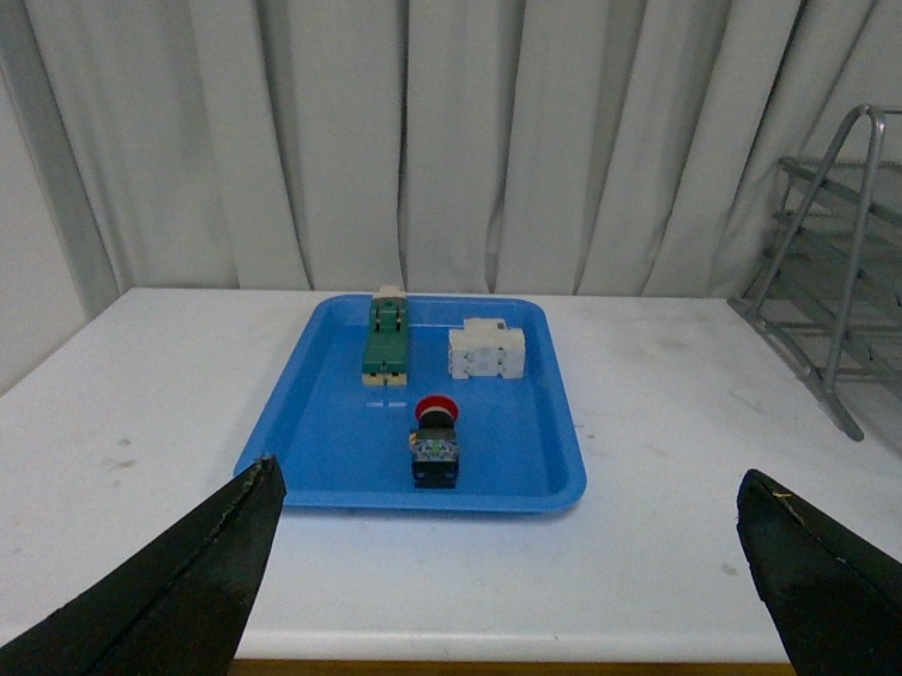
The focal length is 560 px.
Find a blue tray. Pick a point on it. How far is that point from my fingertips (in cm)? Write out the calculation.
Where the fingertips would meet: pixel (499, 464), depth ≈ 10.2 cm
Blue tray: pixel (336, 430), depth ≈ 52.0 cm
Forward = object depth - fingertip depth = 52.0 - 10.2 = 41.8 cm
Right of the fingertips ≈ -11.4 cm
Down from the fingertips ≈ 5.6 cm
Total distance = sqrt(forward^2 + right^2 + down^2) = sqrt(41.8^2 + (-11.4)^2 + 5.6^2) = 43.7 cm
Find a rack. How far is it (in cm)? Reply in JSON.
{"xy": [856, 249], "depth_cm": 49.8}
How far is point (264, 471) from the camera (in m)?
0.092
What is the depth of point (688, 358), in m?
0.633
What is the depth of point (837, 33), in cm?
55.7
